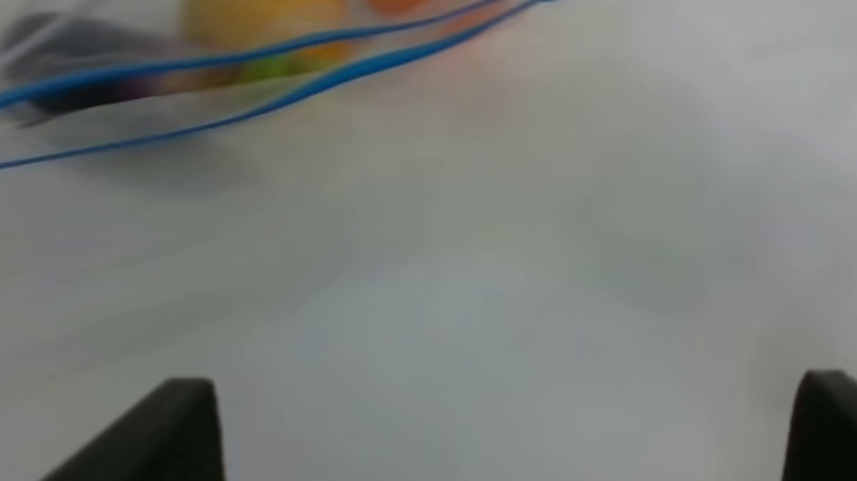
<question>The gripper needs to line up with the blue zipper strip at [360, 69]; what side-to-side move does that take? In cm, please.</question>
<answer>Left 5.8 cm.</answer>
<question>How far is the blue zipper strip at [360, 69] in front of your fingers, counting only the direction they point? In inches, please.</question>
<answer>Around 13.7 in.</answer>
